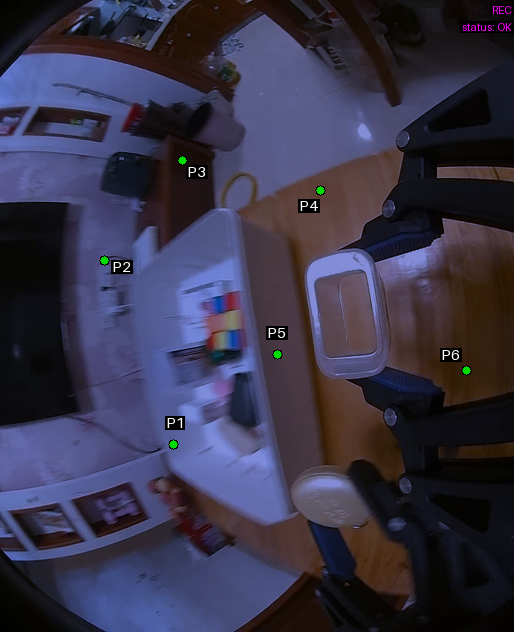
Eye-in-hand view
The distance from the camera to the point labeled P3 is 1.09 m.
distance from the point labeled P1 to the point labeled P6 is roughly 0.40 m
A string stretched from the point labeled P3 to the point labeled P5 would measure 1.36 m.
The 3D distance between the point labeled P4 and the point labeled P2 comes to 1.30 m.
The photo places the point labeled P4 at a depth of 0.22 m.
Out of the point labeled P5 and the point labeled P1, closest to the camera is the point labeled P5.
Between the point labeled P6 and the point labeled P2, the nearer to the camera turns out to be the point labeled P6.
